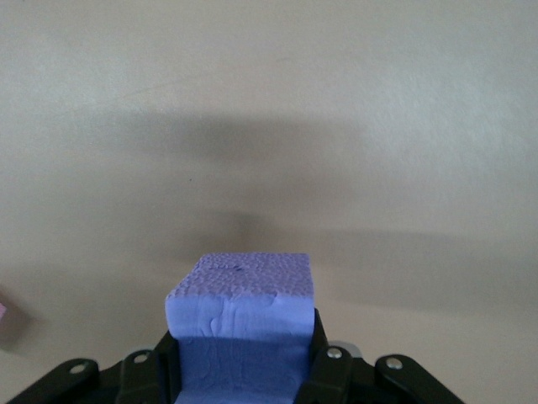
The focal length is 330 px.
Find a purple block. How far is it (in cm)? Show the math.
Position in the image: (239, 313)
Opposite edges: (169, 327), (313, 327)
Size in pixels = 313 - 169 = 144 px
True size ≈ 5.3 cm
Distance from the camera = focal length * true size / size in pixels = 330 * 5.3 / 144 = 12.1 cm
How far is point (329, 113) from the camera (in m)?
0.241
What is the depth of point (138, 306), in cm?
31.4
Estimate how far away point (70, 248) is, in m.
0.312
